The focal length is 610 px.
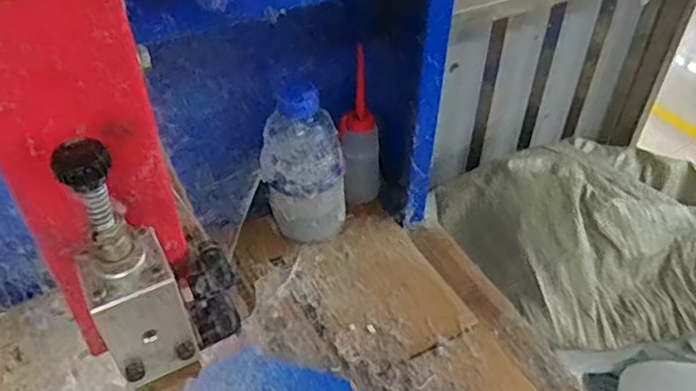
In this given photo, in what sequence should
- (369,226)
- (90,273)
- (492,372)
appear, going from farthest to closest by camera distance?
(369,226), (492,372), (90,273)

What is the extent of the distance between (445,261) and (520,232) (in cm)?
17.5

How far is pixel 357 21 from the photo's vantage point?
623 millimetres

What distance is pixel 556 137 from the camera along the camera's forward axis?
100.5cm

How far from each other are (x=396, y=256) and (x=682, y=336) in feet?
1.259

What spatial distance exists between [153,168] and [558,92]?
848 mm

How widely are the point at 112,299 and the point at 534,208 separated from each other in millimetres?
656

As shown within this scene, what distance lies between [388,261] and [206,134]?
0.235m

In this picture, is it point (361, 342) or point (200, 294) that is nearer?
point (200, 294)

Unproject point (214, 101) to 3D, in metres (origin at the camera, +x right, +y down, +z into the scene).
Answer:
(-0.133, -0.094, 0.609)

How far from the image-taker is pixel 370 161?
70.7cm

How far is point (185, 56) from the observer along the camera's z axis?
563 millimetres

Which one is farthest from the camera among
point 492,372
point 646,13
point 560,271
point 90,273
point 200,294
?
point 646,13

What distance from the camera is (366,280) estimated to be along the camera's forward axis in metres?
0.648

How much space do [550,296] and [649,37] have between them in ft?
1.576

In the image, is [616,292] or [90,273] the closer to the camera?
[90,273]

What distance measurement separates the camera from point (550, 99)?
0.997 meters

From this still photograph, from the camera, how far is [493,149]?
0.962 meters

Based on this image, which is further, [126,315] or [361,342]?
[361,342]

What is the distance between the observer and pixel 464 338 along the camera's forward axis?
59.6 centimetres

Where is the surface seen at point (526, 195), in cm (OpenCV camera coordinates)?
(23.8, 0.1, 81.8)

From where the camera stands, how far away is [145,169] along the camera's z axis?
0.252m

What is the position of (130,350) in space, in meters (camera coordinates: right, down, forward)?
(-0.094, 0.067, 0.265)
